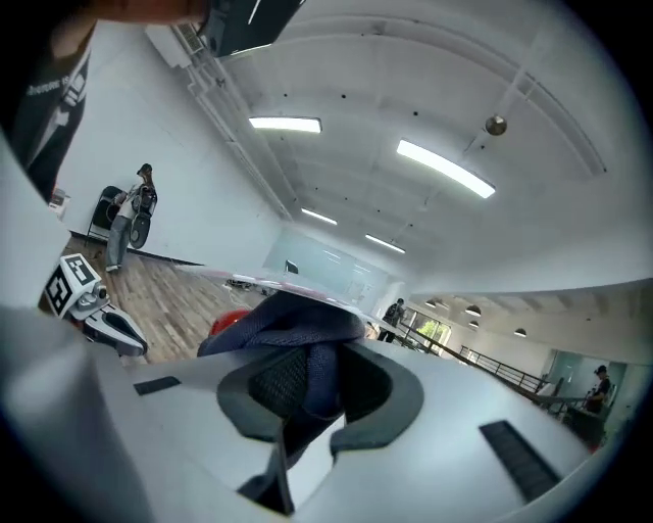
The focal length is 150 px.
**Camera distance of point (337, 133), in feet? Number only.**
8

**So which is further, point (359, 153) or point (268, 121)?**
point (359, 153)

**Give me the range from the camera to point (453, 156). I need it in feet. Number only.**
6

